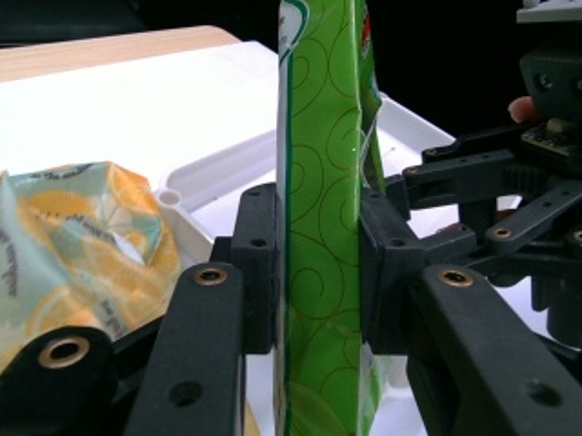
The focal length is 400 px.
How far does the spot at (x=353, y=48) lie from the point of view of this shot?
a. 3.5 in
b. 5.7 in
a

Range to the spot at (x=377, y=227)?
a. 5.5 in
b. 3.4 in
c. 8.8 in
b

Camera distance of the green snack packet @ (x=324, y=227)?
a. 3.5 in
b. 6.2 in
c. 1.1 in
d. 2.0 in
a

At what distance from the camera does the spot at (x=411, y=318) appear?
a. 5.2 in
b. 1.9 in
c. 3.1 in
c

